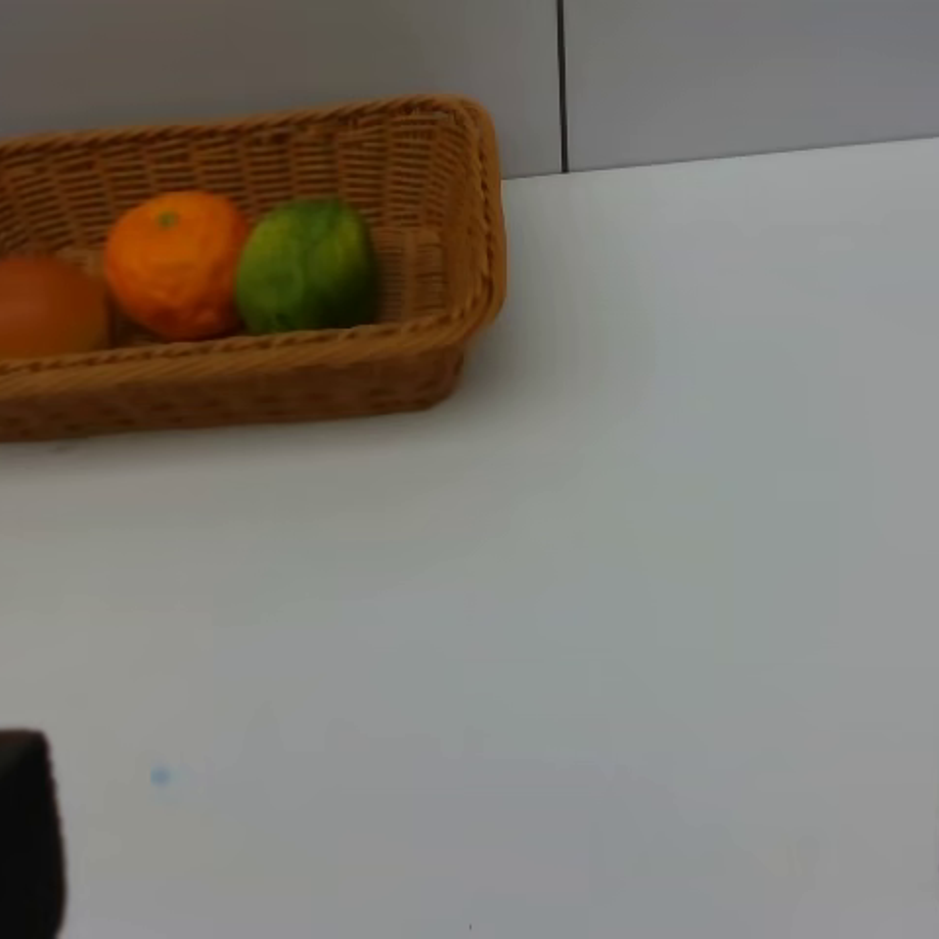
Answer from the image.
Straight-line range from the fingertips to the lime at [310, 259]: 426 millimetres.
